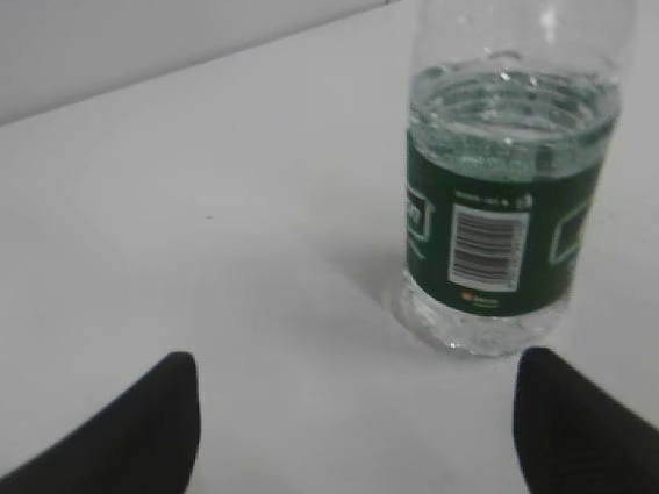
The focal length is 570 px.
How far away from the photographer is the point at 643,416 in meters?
0.180

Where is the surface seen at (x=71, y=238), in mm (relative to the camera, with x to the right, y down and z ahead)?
(-121, -4, 273)

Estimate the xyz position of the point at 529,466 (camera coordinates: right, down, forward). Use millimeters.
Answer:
(39, 42, 113)

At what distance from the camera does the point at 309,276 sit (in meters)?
0.242

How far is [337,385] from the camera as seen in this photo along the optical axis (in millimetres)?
198

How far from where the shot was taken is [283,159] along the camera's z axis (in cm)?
31.6

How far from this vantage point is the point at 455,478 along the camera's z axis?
0.557 ft

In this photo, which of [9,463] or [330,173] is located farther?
[330,173]

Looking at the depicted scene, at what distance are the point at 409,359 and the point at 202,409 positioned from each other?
0.238ft

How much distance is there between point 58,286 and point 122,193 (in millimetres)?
69

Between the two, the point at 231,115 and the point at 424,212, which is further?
the point at 231,115

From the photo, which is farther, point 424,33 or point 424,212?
point 424,33

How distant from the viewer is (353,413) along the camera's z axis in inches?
7.46

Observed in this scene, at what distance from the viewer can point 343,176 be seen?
299 millimetres

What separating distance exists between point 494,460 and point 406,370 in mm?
41

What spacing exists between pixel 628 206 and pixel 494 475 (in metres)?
0.155

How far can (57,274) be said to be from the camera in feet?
0.834

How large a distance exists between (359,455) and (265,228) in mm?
123

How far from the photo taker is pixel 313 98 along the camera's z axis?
372 mm

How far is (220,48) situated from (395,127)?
18.8 centimetres

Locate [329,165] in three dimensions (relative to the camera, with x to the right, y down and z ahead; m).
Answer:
(0.000, -0.044, 0.308)

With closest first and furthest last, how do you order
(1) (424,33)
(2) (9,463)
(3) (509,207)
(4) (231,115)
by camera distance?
(3) (509,207) → (2) (9,463) → (4) (231,115) → (1) (424,33)

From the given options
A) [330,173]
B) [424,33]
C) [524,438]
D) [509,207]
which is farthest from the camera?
[424,33]
